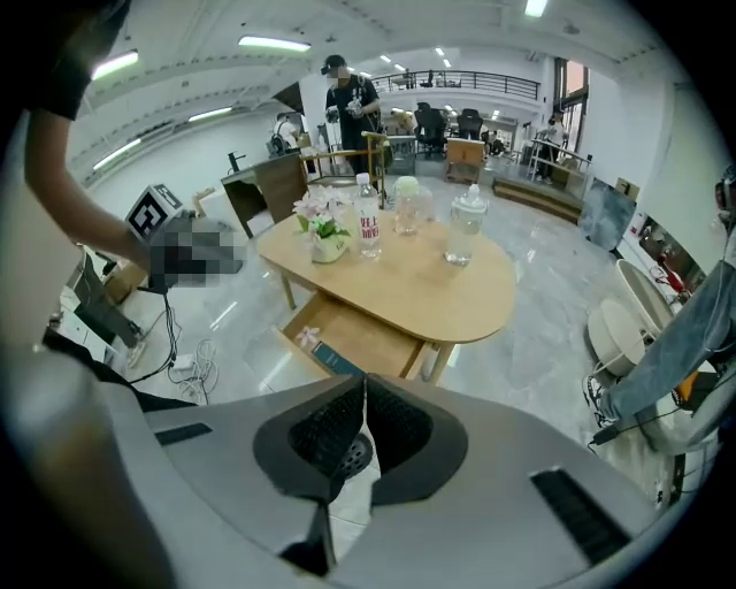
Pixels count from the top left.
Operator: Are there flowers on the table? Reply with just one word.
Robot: Yes
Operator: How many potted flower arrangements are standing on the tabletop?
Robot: There is one potted flower arrangement on the tabletop.
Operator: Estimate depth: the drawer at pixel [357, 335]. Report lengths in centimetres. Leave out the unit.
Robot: 45.6
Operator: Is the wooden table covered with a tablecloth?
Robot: No, the tabletop is bare wood.
